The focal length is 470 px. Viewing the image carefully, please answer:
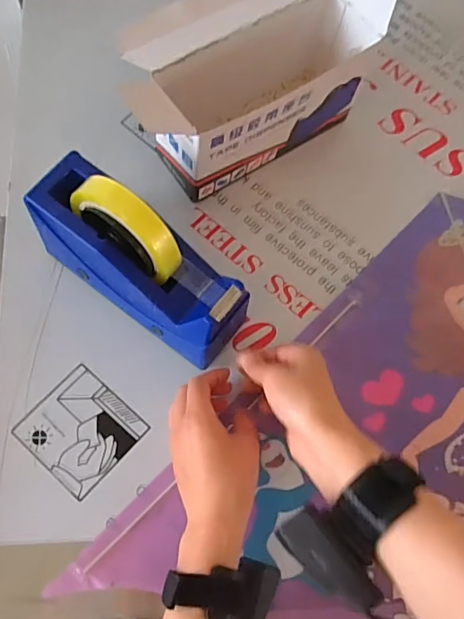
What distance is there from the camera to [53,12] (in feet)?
1.89

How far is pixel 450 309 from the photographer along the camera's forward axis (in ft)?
1.63

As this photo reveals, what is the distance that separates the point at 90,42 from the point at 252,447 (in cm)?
50.1

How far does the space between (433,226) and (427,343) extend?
13.4cm

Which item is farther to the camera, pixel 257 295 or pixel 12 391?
pixel 257 295

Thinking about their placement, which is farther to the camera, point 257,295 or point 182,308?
point 257,295

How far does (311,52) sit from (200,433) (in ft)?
1.44

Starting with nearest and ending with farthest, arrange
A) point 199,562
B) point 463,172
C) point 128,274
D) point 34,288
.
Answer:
point 199,562 → point 128,274 → point 34,288 → point 463,172

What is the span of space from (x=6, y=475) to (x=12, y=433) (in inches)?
1.50

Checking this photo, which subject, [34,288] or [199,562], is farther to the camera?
[34,288]

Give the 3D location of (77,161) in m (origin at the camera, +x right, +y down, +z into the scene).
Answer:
(-0.133, -0.126, 0.412)

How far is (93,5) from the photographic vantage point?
0.59 metres

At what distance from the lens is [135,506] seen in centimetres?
40.2

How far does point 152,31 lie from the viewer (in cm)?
48.7

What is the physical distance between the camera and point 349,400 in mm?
458

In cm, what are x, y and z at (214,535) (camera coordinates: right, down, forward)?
(-1.2, 16.3, 32.4)

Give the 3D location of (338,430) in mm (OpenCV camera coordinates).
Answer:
(73, 83, 318)

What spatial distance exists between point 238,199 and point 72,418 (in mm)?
287

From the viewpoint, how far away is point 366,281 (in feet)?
1.65

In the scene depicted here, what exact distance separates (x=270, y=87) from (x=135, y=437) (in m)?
0.41

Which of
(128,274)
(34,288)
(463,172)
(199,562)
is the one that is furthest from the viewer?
(463,172)

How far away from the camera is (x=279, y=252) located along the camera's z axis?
509mm

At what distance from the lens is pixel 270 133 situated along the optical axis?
487 mm
